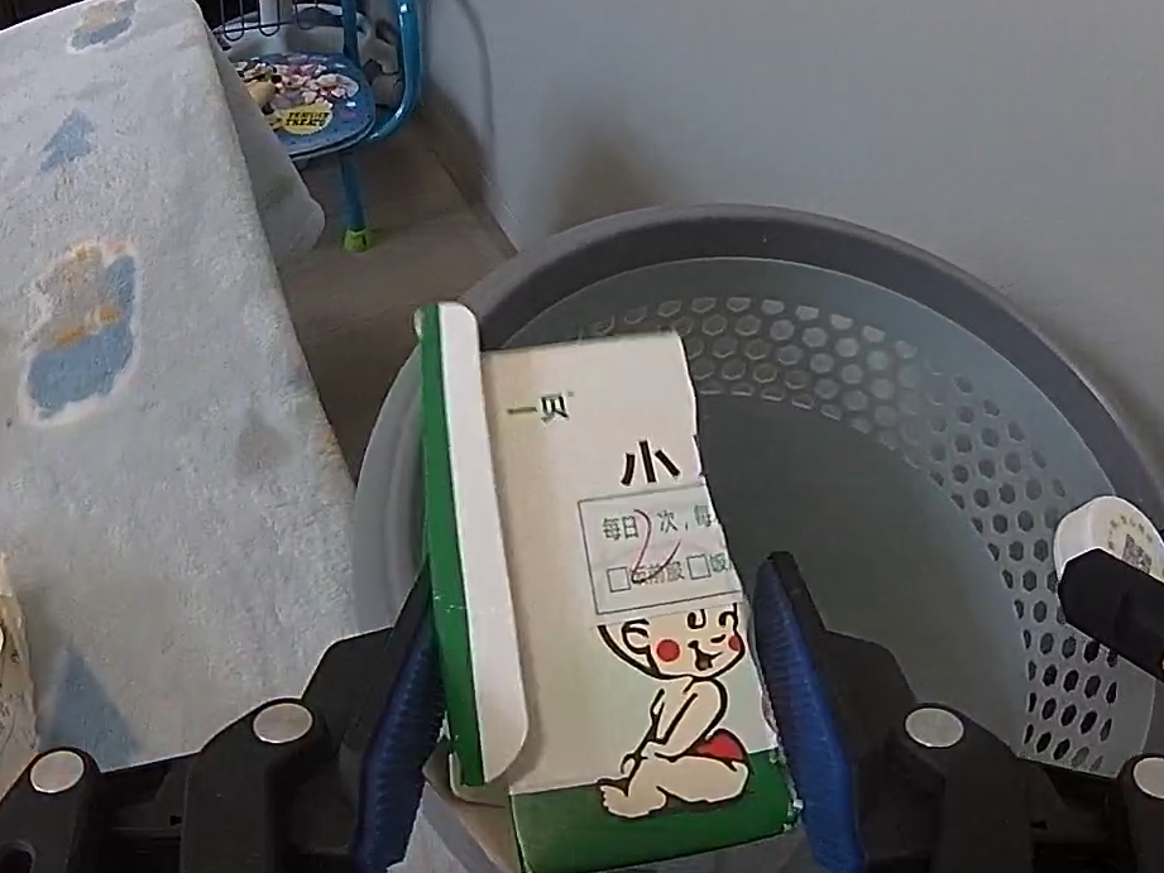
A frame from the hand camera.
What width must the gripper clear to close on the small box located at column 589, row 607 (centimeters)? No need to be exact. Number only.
4
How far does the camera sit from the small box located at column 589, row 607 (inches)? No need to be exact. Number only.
4
